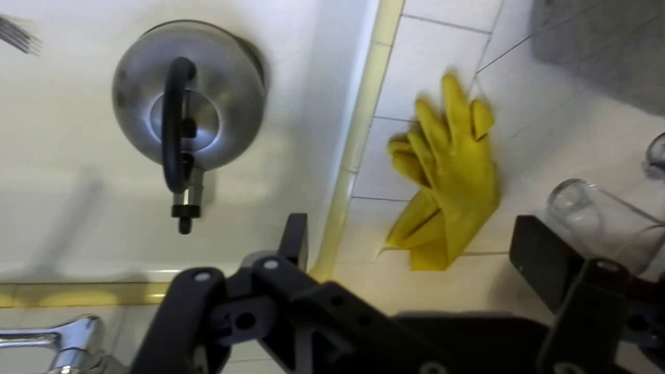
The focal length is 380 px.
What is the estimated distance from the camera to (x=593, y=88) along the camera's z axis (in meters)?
0.473

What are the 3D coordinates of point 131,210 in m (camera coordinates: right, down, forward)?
(-0.251, 0.027, 0.470)

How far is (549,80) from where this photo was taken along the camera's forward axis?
45.5 centimetres

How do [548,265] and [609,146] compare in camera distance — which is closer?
[548,265]

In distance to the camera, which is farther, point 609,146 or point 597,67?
point 609,146

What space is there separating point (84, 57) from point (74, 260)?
258 millimetres

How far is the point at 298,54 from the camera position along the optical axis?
0.392 m

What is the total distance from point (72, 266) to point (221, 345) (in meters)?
0.474

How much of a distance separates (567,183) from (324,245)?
35.7cm

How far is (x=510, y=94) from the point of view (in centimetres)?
45.3

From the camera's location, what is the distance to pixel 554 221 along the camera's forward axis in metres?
0.578

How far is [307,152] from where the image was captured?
0.456 meters

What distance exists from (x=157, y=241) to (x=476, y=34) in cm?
45.3

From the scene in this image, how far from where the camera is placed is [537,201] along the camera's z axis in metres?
0.555

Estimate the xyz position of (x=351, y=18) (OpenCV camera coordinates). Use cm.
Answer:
(1.6, -17.1, 38.2)

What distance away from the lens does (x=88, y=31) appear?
0.358 m

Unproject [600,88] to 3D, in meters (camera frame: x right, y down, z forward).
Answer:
(0.332, -0.125, 0.477)

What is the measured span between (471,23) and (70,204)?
0.501 m

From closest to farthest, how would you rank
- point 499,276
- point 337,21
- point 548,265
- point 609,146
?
point 548,265
point 337,21
point 609,146
point 499,276

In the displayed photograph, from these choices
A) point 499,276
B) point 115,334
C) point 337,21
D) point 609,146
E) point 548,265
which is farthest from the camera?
point 499,276

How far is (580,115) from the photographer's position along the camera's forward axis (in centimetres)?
49.2

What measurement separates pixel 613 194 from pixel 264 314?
64.4cm

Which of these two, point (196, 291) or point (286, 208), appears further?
point (286, 208)
